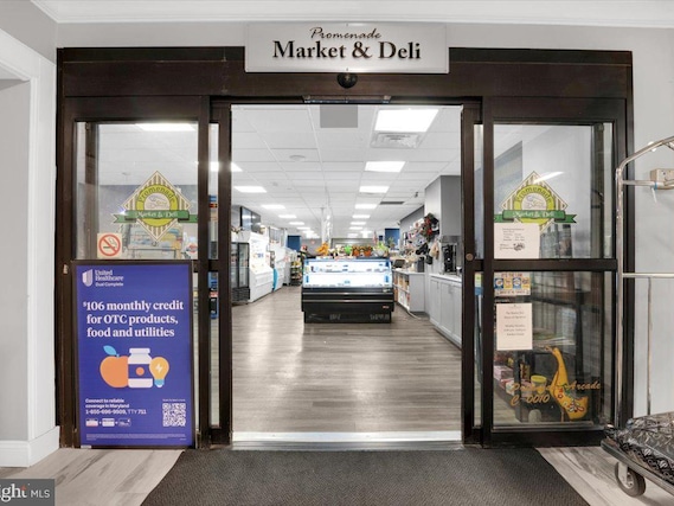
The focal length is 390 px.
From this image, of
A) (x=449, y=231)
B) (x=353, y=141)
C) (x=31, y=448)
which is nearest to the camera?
(x=31, y=448)

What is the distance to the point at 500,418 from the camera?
2.61 metres

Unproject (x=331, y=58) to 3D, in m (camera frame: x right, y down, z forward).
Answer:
(-0.04, -1.29, 2.59)

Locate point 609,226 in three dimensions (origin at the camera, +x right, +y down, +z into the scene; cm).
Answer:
(186, -18, 258)

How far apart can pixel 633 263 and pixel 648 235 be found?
0.75ft

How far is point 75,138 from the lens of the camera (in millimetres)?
2705

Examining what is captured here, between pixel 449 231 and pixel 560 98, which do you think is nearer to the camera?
pixel 560 98

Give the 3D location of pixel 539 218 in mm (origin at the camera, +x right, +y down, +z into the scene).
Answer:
(1393, -235, 2617)

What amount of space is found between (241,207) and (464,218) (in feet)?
32.4

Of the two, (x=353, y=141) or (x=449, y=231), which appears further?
(x=449, y=231)

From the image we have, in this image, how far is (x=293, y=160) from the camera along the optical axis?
247 inches

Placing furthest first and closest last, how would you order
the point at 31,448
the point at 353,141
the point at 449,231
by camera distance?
the point at 449,231 → the point at 353,141 → the point at 31,448

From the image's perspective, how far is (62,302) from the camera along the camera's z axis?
8.68ft

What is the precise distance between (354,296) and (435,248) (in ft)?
5.84

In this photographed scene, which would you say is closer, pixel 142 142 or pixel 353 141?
pixel 142 142

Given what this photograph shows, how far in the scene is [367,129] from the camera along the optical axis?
4.71 m

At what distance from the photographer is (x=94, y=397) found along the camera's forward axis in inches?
104

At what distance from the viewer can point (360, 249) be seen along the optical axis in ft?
25.4

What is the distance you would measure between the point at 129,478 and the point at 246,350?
3.13 m

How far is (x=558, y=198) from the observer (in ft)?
8.64

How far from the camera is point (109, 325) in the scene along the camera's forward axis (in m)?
2.65

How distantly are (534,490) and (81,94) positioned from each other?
146 inches

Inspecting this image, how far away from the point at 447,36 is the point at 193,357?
8.97 feet
